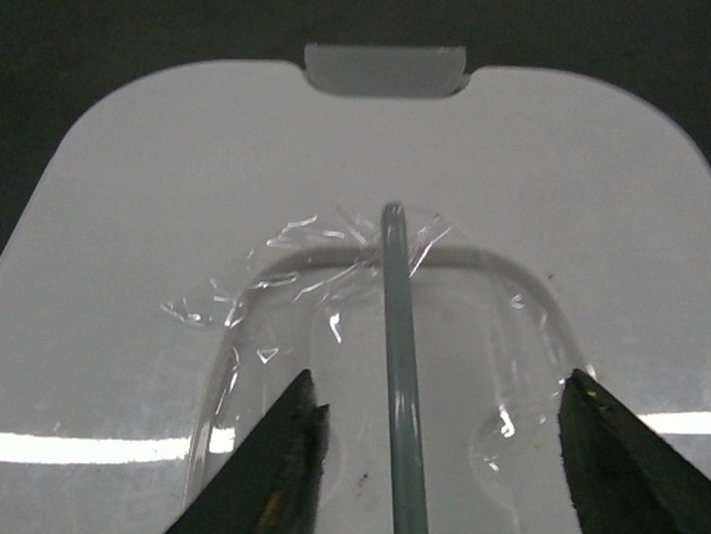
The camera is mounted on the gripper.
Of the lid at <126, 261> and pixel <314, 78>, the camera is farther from pixel <314, 78>.
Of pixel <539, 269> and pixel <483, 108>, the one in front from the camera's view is pixel <539, 269>.
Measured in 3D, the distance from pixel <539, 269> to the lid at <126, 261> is 115 millimetres.
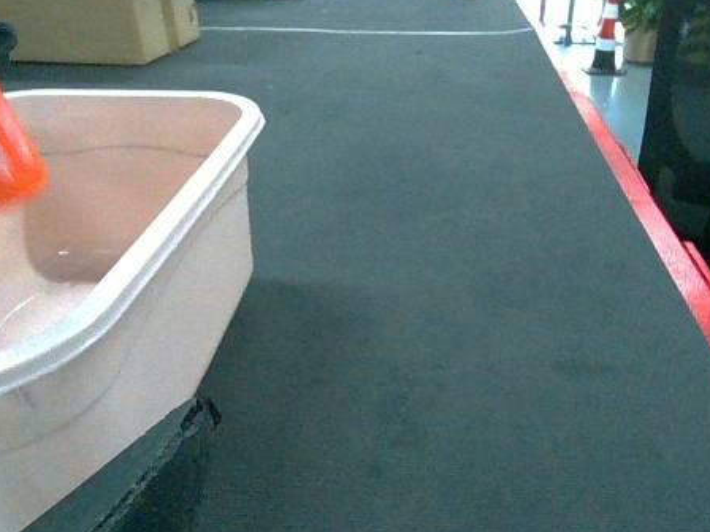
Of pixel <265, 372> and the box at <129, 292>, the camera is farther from pixel <265, 372>.
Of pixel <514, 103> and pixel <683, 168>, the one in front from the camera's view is pixel <514, 103>.
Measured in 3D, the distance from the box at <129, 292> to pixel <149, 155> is 260 millimetres.
